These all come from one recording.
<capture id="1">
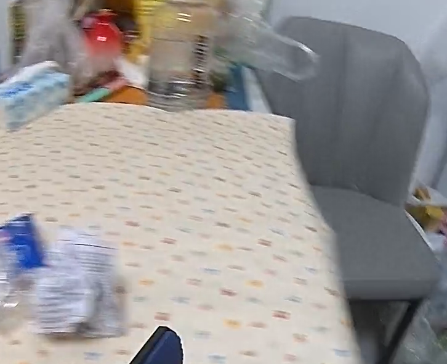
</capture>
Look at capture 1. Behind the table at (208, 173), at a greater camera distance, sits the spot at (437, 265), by 31.7 centimeters.
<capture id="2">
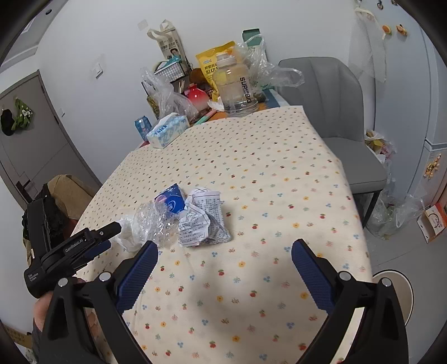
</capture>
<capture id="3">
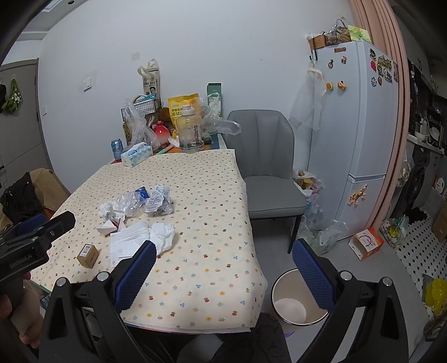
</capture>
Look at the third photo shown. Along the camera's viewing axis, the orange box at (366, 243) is 91.9 centimeters out.
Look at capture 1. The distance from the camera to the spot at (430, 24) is 98.4 centimeters.
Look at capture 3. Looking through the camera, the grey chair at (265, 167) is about 118.4 centimeters away.
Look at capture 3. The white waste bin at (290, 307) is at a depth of 62.9 centimeters.
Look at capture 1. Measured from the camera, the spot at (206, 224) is 37.4 centimeters away.
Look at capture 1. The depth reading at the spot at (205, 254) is 33.4 centimeters.
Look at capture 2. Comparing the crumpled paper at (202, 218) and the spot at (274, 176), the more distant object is the spot at (274, 176).
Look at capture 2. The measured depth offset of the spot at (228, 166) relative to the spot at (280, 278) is 18.1 centimeters.
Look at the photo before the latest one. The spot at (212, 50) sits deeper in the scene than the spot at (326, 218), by 37.5 centimeters.
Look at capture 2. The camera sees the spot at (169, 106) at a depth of 63.0 centimeters.
